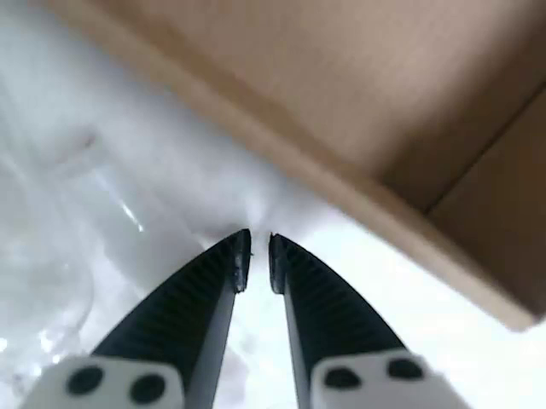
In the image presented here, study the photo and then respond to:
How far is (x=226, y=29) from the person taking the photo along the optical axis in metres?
0.11

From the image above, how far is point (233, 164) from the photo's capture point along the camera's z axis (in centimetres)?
11.7

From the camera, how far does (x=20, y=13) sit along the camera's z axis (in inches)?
4.03

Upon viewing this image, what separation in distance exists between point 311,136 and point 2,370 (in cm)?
13.8

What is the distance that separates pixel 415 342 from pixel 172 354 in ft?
0.31

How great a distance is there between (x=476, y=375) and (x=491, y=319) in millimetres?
25

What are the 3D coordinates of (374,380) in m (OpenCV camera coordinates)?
(0.018, 0.034, 0.074)

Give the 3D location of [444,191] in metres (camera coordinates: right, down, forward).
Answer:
(0.051, -0.004, 0.122)

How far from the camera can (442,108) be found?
114 millimetres

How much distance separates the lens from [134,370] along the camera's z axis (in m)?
0.07

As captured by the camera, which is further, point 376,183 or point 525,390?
point 525,390

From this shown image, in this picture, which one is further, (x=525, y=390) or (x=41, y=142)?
(x=525, y=390)

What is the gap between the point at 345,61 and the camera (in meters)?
0.11

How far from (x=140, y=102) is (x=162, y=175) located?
2.2 centimetres

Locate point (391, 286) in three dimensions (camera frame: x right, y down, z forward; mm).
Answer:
(38, 28, 133)

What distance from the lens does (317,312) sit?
9.6 cm

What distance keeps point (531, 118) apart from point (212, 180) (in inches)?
3.70

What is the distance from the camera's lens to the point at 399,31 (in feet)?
0.35

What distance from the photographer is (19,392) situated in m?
0.14

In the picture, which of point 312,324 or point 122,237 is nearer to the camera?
point 312,324
